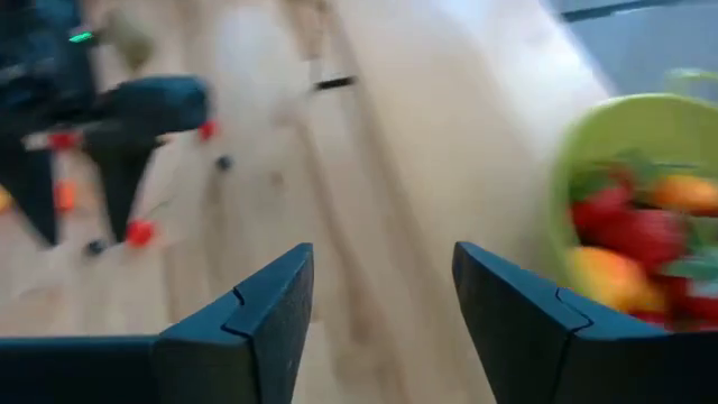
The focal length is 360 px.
Comparing how far the surface at (303, 150) and the basket at (628, 146) are from the camera, the farther is the surface at (303, 150).
The distance from the camera to the surface at (637, 108) is 195mm.
From the camera's viewpoint, the farther of the surface at (290, 226) and the surface at (309, 92) is the surface at (309, 92).
The range from the camera to the surface at (265, 121) is 430mm.
From where the picture was taken, the surface at (163, 233) is about 363mm away.
The surface at (637, 108) and the basket at (628, 146) sit about 25mm from each other.
